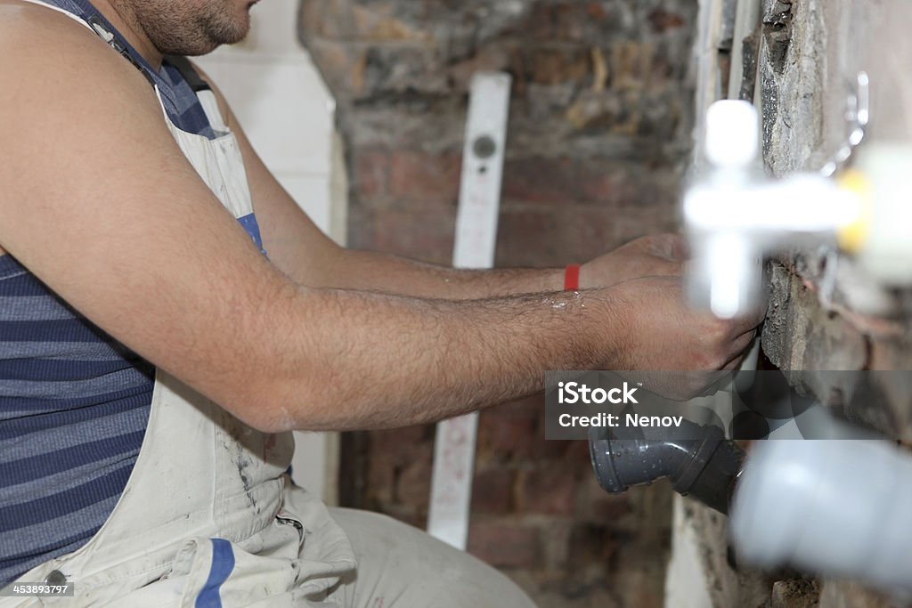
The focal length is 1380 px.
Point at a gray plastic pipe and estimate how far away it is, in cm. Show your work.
Location: (671, 462)
Endpoints: (590, 453), (738, 467)
Apparent span = sqrt((738 - 590)^2 + (467 - 453)^2) = 149 px
Real span: about 11.0 cm
Depth = focal length * real span / apparent span = 1380 * 11.0 / 149 = 101.9 cm
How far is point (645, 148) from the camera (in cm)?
150.1
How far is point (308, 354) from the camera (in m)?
0.915
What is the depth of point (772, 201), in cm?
73.3
